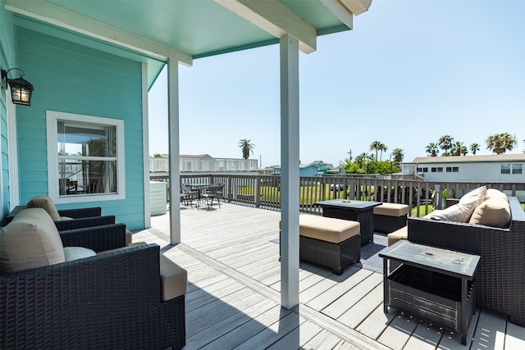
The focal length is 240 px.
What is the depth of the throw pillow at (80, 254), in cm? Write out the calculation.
Opposite edges: (65, 259), (96, 253)
Physical size ≈ 21.2 cm
Apparent size = √((96 - 65)² + (259 - 253)²) = 32 px
Depth = focal length · physical size / apparent size = 240 · 21.2 / 32 = 159.0 cm
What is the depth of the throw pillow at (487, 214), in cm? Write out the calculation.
Opposite edges: (469, 219), (510, 219)
Physical size ≈ 36.9 cm
Apparent size = 510 - 469 = 41 px
Depth = focal length · physical size / apparent size = 240 · 36.9 / 41 = 216.0 cm
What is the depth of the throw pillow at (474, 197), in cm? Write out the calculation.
Opposite edges: (459, 204), (487, 188)
Physical size ≈ 35.9 cm
Apparent size = √((487 - 459)² + (204 - 188)²) = 32 px
Depth = focal length · physical size / apparent size = 240 · 35.9 / 32 = 269.2 cm
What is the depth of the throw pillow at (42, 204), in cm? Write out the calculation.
Opposite edges: (27, 202), (60, 218)
Physical size ≈ 36.2 cm
Apparent size = √((60 - 27)² + (218 - 202)²) = 37 px
Depth = focal length · physical size / apparent size = 240 · 36.2 / 37 = 234.8 cm
